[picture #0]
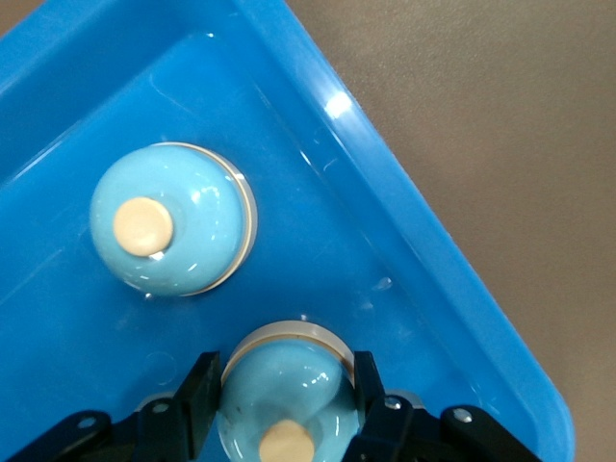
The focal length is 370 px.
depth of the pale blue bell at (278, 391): 13 centimetres
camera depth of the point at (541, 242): 17 centimetres
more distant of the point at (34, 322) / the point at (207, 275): the point at (34, 322)
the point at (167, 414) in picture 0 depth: 11 centimetres
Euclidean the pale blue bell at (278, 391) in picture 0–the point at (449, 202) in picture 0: 11 centimetres
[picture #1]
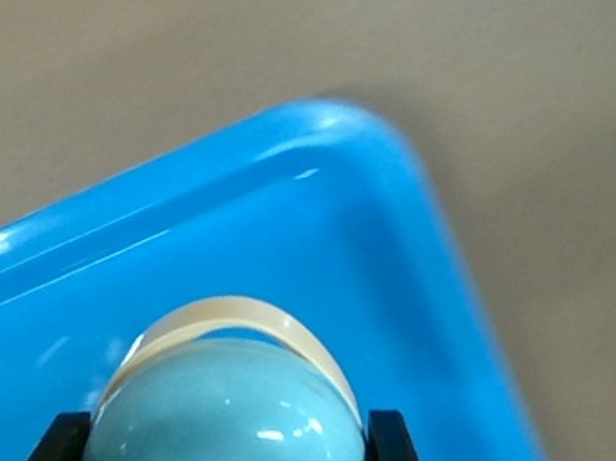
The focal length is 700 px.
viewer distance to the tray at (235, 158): 21 centimetres
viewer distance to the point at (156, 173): 21 centimetres
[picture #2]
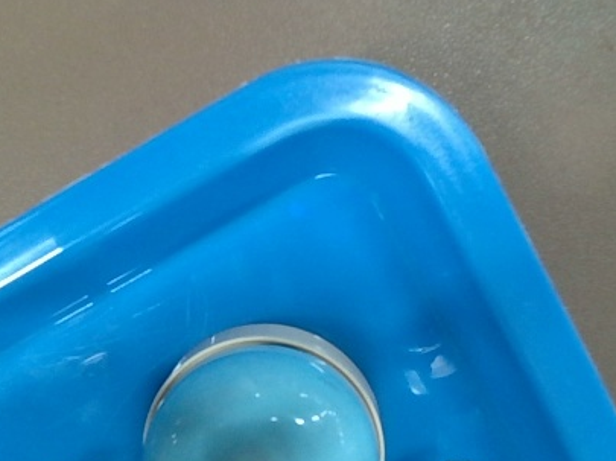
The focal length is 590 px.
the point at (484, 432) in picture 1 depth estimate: 23 centimetres
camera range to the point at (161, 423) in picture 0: 10 centimetres
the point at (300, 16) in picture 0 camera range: 16 centimetres
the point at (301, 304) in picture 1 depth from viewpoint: 25 centimetres
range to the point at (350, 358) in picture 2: 16 centimetres
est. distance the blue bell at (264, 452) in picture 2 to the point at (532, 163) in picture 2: 10 centimetres
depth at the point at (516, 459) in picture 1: 23 centimetres
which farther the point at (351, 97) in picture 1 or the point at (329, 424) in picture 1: the point at (351, 97) in picture 1
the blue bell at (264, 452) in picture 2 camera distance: 13 centimetres
